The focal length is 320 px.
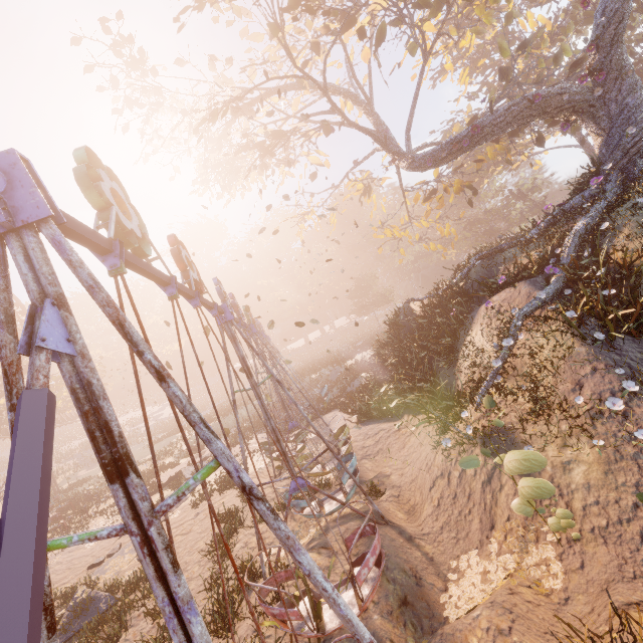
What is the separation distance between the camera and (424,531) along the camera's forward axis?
7.62 m

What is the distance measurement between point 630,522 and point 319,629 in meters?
5.43

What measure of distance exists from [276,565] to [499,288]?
11.5 metres

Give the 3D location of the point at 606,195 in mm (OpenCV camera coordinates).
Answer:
(10375, -4593, 11711)

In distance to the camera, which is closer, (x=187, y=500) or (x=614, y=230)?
(x=614, y=230)

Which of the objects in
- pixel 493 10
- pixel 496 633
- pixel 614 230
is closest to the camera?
pixel 496 633

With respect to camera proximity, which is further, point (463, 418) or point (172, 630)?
point (463, 418)

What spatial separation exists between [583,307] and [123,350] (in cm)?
7572

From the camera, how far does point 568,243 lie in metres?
10.8

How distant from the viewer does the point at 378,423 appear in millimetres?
14094

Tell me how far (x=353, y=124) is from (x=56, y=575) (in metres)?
23.9

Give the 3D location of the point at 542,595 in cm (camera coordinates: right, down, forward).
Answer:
(351, 436, 512)

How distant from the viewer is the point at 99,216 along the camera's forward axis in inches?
122

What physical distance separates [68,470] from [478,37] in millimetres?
67535

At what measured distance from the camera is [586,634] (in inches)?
147

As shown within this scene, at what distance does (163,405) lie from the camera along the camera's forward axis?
63906 millimetres

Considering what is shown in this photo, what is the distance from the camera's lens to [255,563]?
8.08 m

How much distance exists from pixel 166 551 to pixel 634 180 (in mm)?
17005

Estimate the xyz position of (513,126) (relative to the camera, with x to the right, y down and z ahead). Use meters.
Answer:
(8.28, -8.41, 13.84)

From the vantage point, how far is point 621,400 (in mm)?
6000

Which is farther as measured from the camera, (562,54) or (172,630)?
(562,54)

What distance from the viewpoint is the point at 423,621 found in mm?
5805

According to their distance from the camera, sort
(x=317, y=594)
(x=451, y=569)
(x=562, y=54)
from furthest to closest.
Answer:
(x=562, y=54)
(x=451, y=569)
(x=317, y=594)
